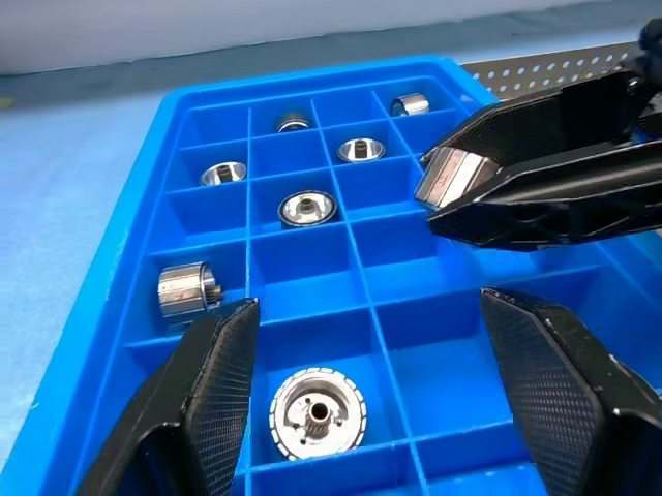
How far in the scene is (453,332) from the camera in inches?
7.53

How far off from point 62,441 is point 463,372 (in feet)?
0.50

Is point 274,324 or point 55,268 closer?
point 274,324

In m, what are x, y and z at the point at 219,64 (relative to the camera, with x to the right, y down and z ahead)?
(-0.140, -0.233, 0.502)

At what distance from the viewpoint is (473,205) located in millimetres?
114

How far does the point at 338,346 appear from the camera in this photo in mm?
184

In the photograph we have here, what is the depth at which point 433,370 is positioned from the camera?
0.19 m

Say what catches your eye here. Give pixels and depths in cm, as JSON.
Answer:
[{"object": "seated roller", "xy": [319, 414], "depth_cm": 15.7}]

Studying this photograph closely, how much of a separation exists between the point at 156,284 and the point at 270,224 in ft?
0.27

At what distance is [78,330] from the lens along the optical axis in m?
0.14

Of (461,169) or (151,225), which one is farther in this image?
(151,225)

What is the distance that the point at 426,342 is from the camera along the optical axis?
19.4cm

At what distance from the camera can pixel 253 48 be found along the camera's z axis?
0.54 meters

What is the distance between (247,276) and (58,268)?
0.14m

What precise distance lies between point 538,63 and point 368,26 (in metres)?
0.24

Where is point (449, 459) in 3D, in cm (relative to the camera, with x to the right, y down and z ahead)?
(4.1, 7.3, 14.3)

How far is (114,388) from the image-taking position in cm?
14.5

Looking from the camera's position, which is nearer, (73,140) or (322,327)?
(322,327)
